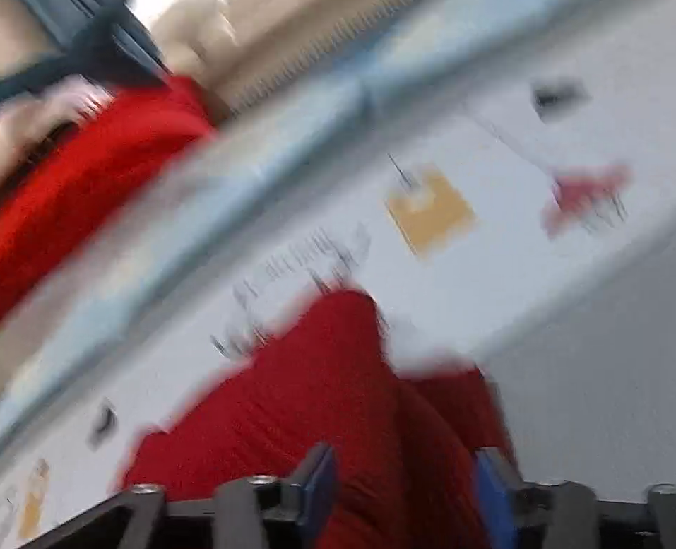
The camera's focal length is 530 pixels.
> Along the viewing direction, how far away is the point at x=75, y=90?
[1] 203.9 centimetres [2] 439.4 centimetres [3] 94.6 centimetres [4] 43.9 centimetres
[3] 94.6 centimetres
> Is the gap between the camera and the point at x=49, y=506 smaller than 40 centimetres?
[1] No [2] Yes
[1] No
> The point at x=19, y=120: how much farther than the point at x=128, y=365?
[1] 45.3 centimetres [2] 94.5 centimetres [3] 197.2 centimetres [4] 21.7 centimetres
[4] 21.7 centimetres
